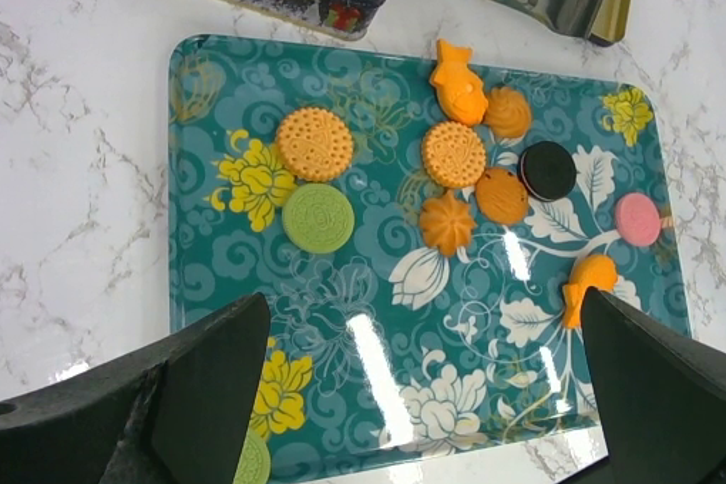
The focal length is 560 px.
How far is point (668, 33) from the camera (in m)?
0.527
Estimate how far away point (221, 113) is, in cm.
34.3
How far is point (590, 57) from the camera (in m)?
0.480
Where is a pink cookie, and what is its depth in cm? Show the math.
Position in the image: (637, 211)
Endpoints: (638, 194), (638, 245)
Span in pixels = 245 - 194 = 51 px
True span ≈ 4.3 cm
Distance = focal length · true span / span in pixels = 560 · 4.3 / 51 = 47.2 cm
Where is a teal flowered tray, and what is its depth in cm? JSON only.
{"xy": [409, 353], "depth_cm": 35.9}
